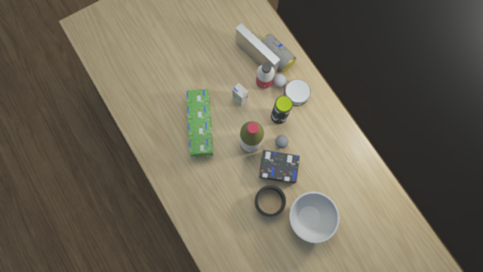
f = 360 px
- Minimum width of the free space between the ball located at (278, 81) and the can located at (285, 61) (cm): 0.9 centimetres
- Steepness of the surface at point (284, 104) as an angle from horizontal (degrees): 0 deg
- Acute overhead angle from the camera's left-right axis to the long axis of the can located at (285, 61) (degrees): 46 deg
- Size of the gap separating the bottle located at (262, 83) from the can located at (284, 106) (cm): 7.3 centimetres
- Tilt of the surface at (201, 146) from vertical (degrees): 90 deg
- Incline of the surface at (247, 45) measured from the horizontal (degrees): 90 deg
